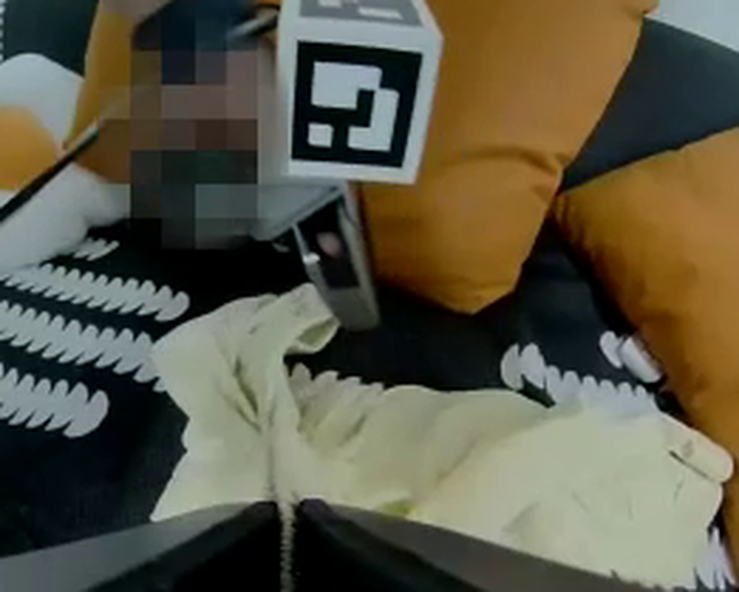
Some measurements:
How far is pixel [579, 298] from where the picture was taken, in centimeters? 44.0 cm.
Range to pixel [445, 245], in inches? 15.6 in.
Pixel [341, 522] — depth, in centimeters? 9.9 cm.
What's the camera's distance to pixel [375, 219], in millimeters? 393 mm.
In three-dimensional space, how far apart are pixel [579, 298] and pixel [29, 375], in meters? 0.543 m.
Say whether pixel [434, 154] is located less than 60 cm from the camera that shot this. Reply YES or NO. YES.
